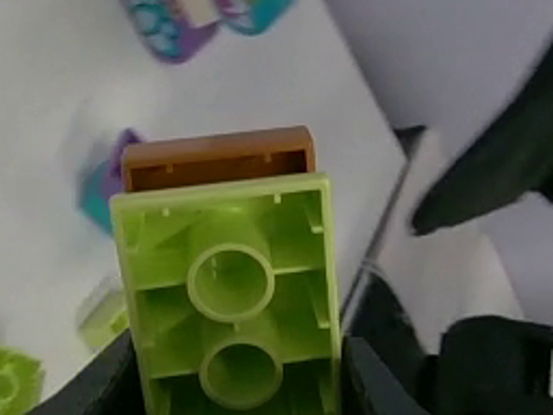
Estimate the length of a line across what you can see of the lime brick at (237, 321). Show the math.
Actual size ≈ 3.1 cm
Edge pixels: (132, 334), (338, 310)
Apparent size = √((338 − 132)² + (334 − 310)²) = 207 px
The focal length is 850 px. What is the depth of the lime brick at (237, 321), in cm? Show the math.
Depth = focal length × actual size / apparent size = 850 × 3.1 / 207 = 12.7 cm
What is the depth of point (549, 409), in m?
0.505
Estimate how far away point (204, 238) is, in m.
0.122
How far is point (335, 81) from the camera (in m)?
0.684
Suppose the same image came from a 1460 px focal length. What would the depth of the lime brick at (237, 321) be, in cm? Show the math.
Depth = focal length × actual size / apparent size = 1460 × 3.1 / 207 = 21.9 cm
